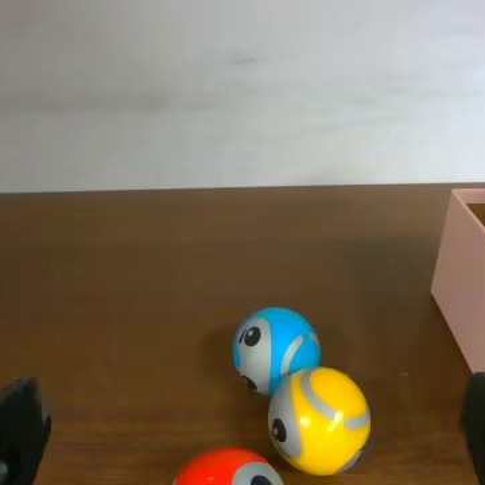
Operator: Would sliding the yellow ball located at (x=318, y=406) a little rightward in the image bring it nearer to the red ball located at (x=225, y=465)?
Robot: No.
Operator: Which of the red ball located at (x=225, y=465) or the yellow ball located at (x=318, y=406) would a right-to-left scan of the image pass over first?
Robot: The yellow ball.
